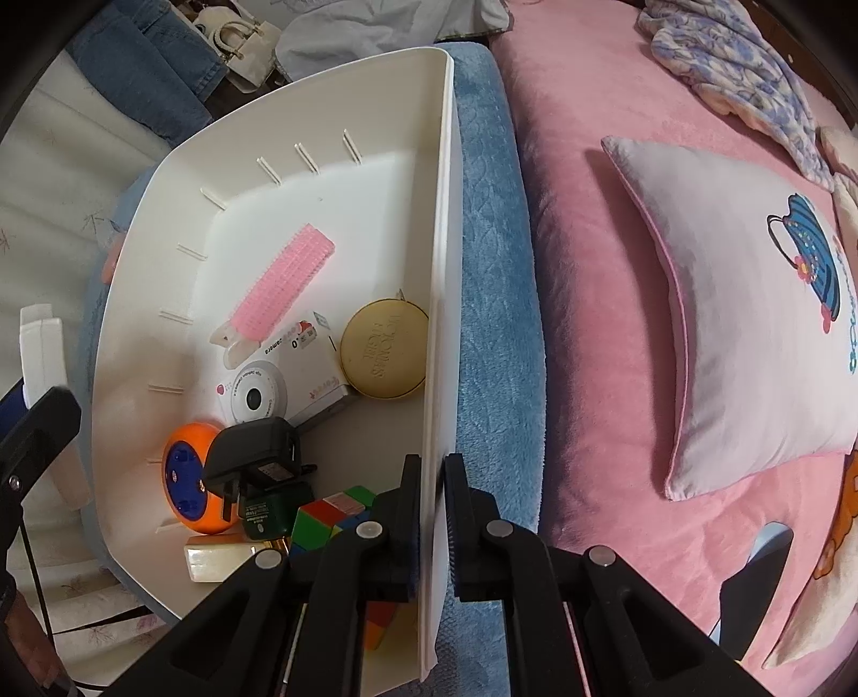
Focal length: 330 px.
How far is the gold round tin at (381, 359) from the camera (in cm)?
17.2
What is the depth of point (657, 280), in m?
0.27
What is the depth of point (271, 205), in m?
0.22
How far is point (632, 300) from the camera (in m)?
0.28
